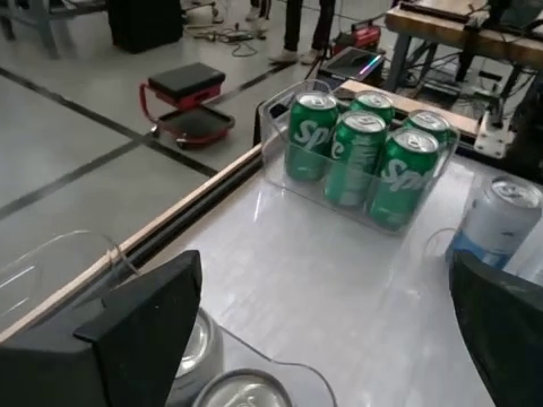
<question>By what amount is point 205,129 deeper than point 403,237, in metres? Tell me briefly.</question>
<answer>Something like 1.75 m.</answer>
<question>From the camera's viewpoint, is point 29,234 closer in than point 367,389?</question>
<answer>no</answer>
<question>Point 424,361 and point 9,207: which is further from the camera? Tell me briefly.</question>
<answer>The farther one is point 9,207.</answer>
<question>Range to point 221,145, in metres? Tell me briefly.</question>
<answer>The depth is 2.30 m.</answer>
